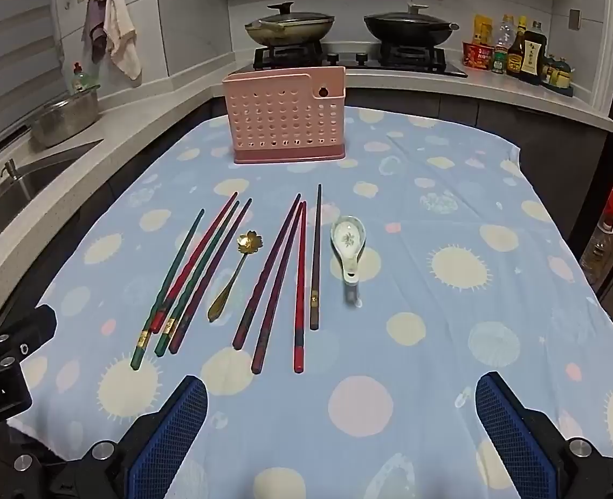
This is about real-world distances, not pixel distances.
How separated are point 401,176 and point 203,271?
0.997 ft

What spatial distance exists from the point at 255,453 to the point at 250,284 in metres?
0.17

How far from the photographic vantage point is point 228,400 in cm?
22.8

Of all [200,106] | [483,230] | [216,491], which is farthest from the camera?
[200,106]

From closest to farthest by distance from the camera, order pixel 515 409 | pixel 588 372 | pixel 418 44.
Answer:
pixel 515 409 < pixel 588 372 < pixel 418 44

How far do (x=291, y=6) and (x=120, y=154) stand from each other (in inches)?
43.34

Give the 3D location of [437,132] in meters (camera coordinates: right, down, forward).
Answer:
(0.255, -0.242, 0.608)

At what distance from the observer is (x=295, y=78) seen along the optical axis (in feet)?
1.46

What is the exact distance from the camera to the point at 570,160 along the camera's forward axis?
0.84 meters

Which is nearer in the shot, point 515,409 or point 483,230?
point 515,409

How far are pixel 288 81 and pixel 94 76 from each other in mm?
929

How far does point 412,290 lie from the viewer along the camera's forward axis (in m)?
0.30

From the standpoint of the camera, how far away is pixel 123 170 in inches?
23.25

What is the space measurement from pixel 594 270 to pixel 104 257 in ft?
5.72

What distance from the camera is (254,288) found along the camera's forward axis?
314 millimetres

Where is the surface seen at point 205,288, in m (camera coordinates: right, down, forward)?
(-0.101, 0.037, 0.323)

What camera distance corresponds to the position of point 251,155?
536mm

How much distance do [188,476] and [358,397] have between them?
137 millimetres

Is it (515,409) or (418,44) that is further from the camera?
(418,44)

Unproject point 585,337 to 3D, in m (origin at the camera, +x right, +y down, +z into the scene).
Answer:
(0.267, 0.077, 0.231)

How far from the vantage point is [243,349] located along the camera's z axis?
26.4cm

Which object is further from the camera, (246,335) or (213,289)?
(213,289)

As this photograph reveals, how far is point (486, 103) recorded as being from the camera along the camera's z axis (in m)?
0.81
